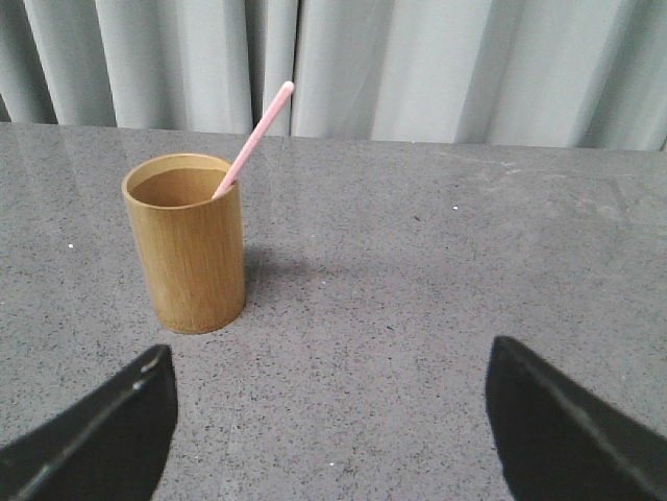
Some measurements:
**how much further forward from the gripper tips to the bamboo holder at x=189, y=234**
24.2 cm.

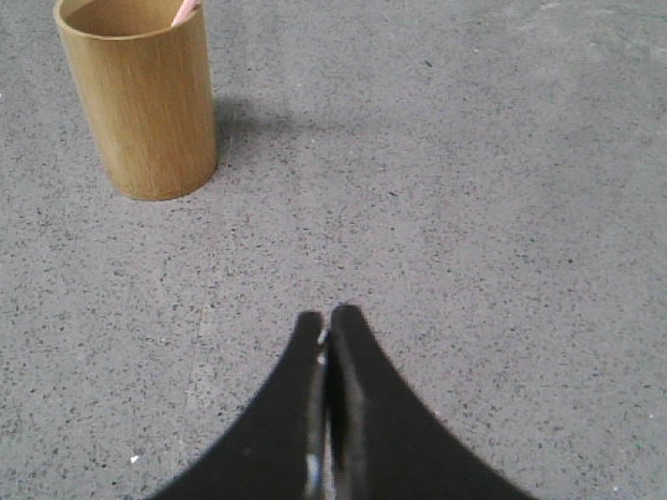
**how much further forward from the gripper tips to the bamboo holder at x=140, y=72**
24.4 cm.

